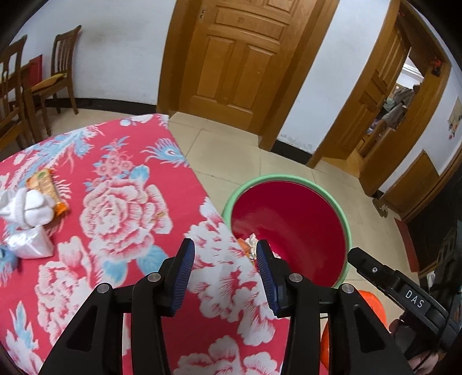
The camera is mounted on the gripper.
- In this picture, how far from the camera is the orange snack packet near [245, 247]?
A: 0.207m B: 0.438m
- B
